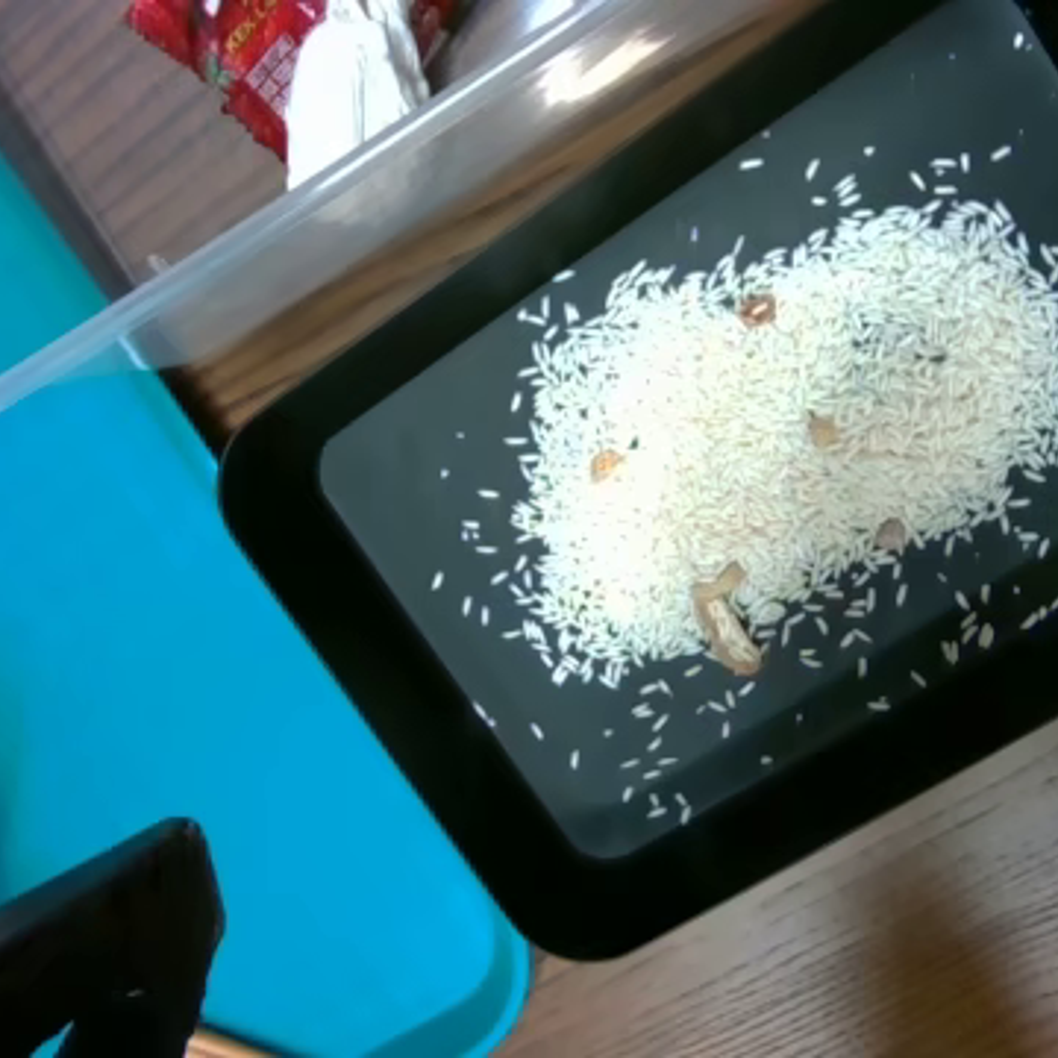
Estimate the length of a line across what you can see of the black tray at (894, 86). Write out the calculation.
True span ≈ 19.4 cm
Opposite edges: (625, 148), (971, 760)
Span in pixels = sqrt((971 - 625)^2 + (760 - 148)^2) = 703 px
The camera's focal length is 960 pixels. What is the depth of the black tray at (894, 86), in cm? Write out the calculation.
Distance = focal length * true span / span in pixels = 960 * 19.4 / 703 = 26.5 cm
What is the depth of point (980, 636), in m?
0.294
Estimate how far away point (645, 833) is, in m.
0.316
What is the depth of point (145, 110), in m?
0.289
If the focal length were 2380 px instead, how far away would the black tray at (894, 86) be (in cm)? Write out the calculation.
Distance = focal length * true span / span in pixels = 2380 * 19.4 / 703 = 65.7 cm
